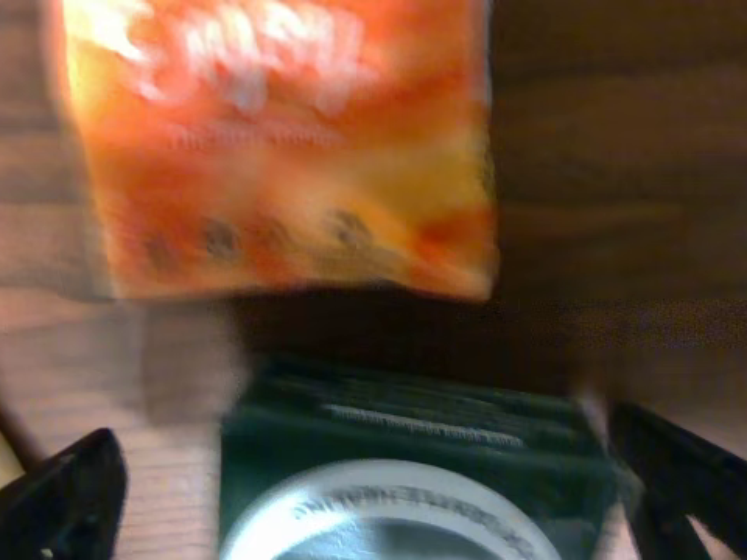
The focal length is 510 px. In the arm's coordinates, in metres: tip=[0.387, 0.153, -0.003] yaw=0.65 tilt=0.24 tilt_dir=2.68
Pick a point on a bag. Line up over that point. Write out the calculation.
Bag: pixel (279, 117)
Spot straight below the gripper: (350, 463)
Offset right in the picture ≈ -0.007 m
Offset up in the picture ≈ 0.060 m
Picture right, in the arm's axes = (cos(yaw), sin(yaw)) = (cos(0.65), sin(0.65)) = (0.796, 0.605)
Picture up, in the arm's axes = (-sin(yaw), cos(yaw)) = (-0.605, 0.796)
Move = offset right × picture right + offset up × picture up = -0.007 × (0.796, 0.605) + 0.060 × (-0.605, 0.796) = (-0.042, 0.044) m
Target = tip + move = (0.387, 0.153) + (-0.042, 0.044) = (0.345, 0.197) m
Length of the move = √((-0.042)² + 0.044²) = 0.061 m
Lined up before moving (within 0.02 m)? 0.061 ≥ 0.02, so no
